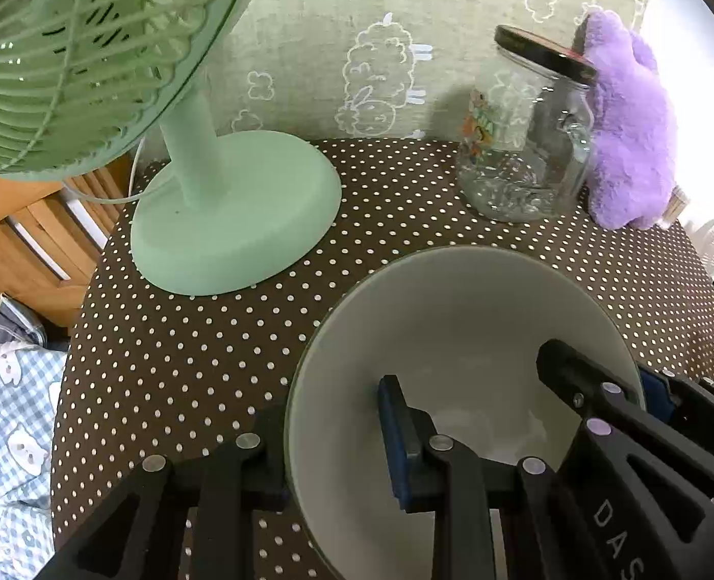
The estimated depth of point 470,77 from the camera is 22.8 cm.
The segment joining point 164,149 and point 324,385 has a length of 30.2 cm.
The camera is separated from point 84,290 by 39.5 cm.
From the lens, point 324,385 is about 8.5 cm away.
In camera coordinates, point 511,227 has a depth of 21.9 cm.
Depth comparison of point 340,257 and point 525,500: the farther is point 340,257.
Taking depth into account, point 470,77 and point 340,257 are 21.5 cm apart.
